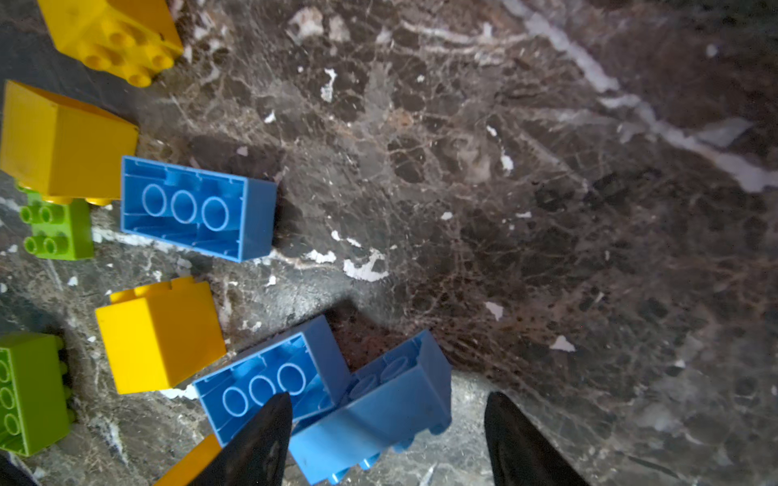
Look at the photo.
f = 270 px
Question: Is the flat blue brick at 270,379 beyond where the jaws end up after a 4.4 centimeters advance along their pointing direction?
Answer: no

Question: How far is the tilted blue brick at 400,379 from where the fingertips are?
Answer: The gap is 1.3 centimeters.

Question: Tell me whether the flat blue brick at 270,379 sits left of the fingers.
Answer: yes

